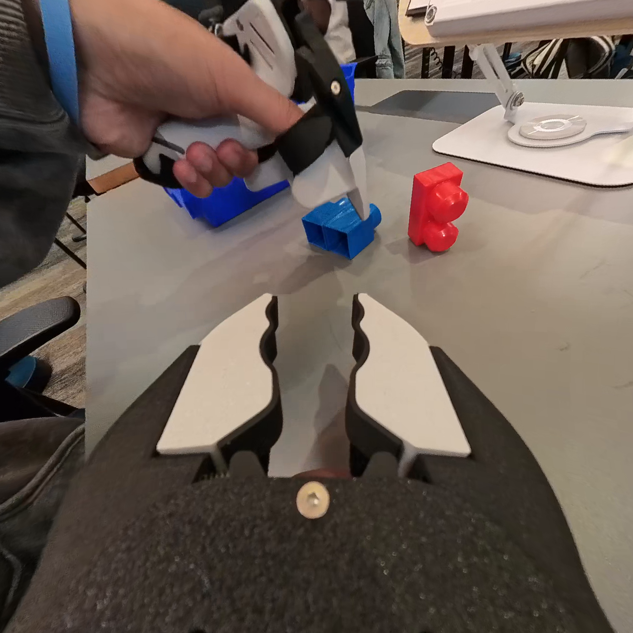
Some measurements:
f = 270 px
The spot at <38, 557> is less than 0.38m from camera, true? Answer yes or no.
yes
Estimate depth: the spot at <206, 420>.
I'd say 0.067m.
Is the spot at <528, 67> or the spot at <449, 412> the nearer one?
The spot at <449, 412>, by the look of it.
